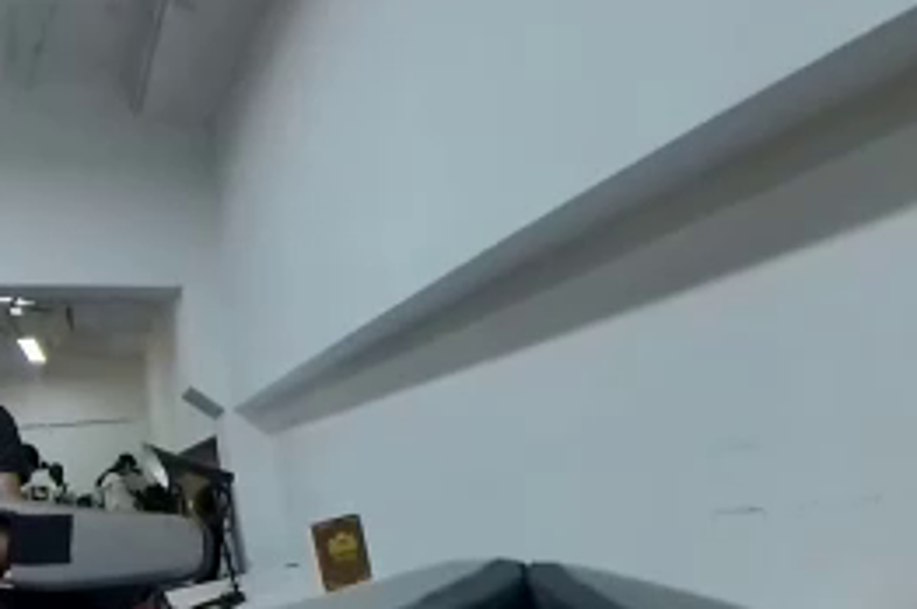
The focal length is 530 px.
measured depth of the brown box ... 1.64 metres
